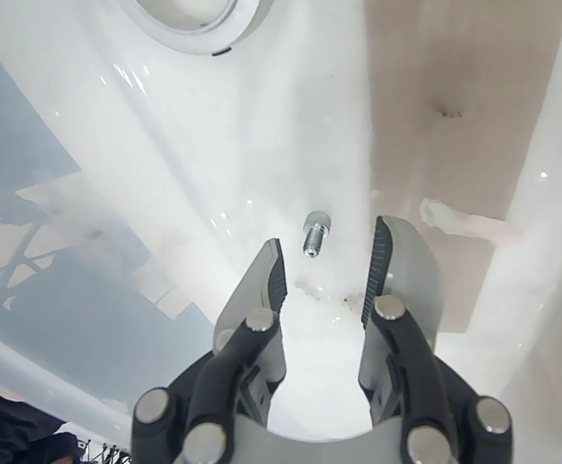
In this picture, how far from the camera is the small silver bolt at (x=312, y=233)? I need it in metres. Around 0.139 m
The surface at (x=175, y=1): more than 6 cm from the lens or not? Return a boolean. True
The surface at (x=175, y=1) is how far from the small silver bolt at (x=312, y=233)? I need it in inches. Around 3.8 in
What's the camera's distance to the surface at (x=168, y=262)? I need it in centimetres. Around 19.1 cm
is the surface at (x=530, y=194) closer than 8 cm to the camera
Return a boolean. False
